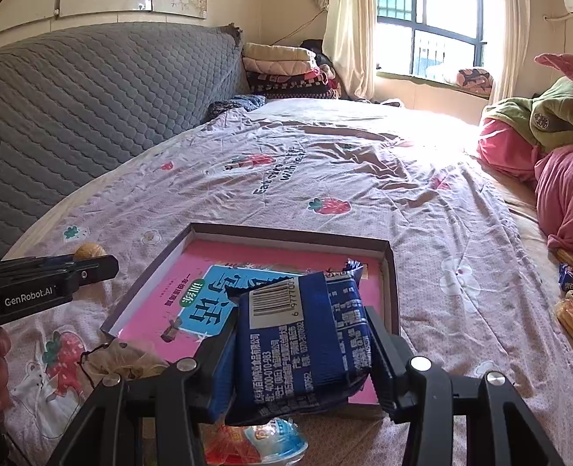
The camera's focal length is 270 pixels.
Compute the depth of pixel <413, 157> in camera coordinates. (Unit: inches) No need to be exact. Maybe 26 in.
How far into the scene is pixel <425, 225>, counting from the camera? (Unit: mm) Its depth is about 414 mm.
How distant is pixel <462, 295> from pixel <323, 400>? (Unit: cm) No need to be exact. 29 cm
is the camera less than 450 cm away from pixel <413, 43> yes
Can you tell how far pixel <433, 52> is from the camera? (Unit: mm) Roughly 2396 mm from the viewpoint.
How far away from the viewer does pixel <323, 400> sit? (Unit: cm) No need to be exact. The camera is 8 cm from pixel <323, 400>.
